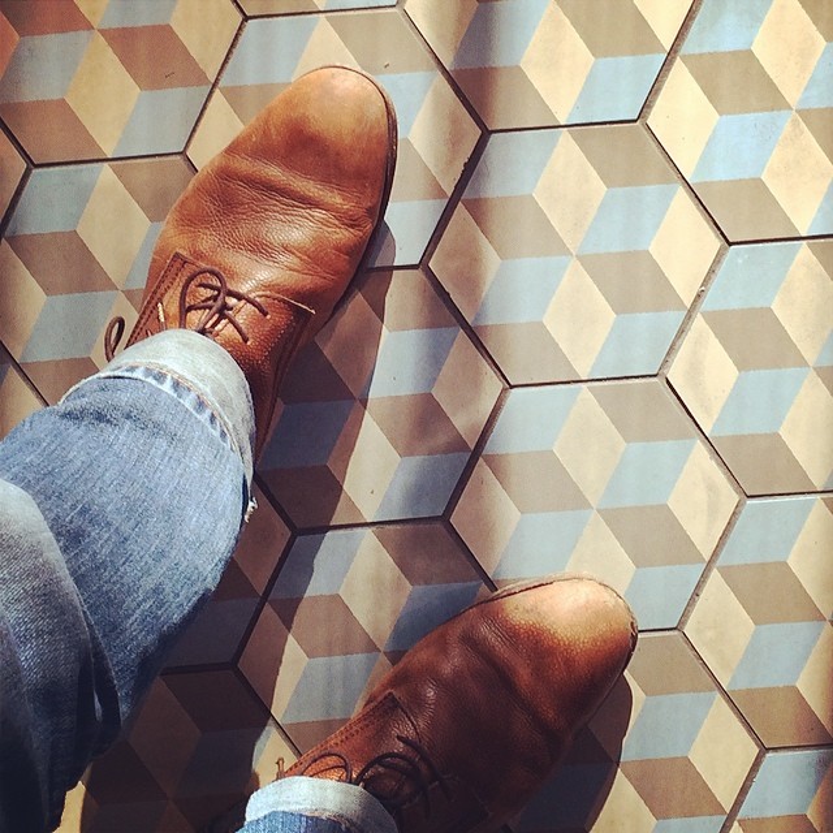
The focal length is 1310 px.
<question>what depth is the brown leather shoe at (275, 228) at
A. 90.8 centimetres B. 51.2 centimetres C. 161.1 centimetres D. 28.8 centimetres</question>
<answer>A</answer>
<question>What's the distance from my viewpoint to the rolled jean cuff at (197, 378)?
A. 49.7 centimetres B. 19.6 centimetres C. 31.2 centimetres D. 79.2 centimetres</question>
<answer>D</answer>
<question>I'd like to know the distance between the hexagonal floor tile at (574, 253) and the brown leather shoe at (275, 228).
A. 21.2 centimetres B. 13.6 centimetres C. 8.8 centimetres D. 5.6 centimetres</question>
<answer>A</answer>
